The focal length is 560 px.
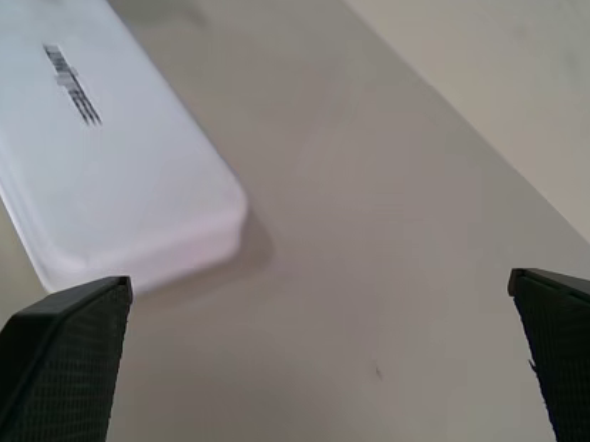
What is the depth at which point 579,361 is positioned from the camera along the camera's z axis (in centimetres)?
8.1

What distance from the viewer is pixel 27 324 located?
0.071 metres

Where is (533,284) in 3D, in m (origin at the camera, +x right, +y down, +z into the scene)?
(0.041, 0.011, 0.096)

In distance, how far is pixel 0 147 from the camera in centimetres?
21.9

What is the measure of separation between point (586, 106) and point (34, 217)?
0.394 m

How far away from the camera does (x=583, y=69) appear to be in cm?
46.4

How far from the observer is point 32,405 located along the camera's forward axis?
6.1cm

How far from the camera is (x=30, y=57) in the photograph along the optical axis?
25.4 cm

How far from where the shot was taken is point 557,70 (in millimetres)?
454

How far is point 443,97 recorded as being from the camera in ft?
1.273

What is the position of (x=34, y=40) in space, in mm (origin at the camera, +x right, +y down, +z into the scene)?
(-122, -84, 262)

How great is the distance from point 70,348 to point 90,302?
0.011 meters

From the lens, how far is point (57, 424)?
6.7 centimetres

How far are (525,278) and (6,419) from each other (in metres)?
0.083

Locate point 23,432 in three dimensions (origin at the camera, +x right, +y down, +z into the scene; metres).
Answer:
(-0.030, 0.023, 0.059)
